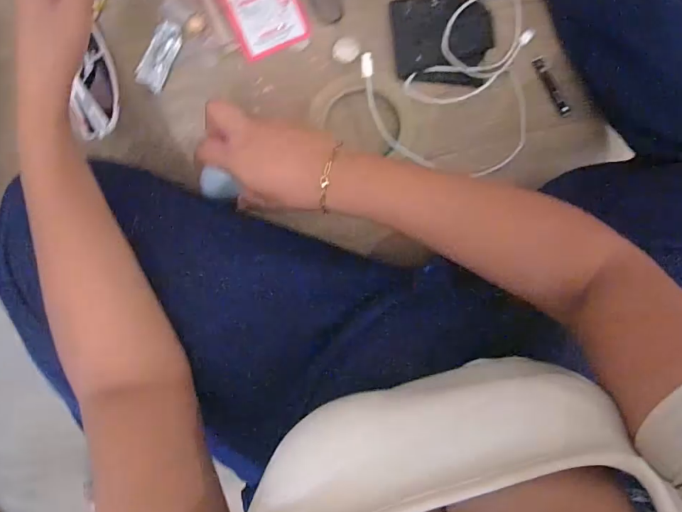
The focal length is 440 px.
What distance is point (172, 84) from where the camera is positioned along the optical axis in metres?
0.362

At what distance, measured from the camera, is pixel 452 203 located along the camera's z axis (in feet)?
0.949

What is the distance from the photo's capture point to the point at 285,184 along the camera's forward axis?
1.000 feet

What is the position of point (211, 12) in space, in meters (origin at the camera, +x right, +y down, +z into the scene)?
(-0.122, -0.214, 0.336)

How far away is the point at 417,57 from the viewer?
1.279 ft

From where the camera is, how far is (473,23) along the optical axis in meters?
0.381

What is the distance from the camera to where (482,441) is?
0.177 meters

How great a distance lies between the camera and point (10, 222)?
0.899 ft

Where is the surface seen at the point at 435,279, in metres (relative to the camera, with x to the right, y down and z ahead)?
(0.073, 0.018, 0.333)

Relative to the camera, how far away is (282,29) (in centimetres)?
35.9

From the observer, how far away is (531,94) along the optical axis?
43.4 centimetres

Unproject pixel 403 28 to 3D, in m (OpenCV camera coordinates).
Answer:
(0.058, -0.219, 0.379)
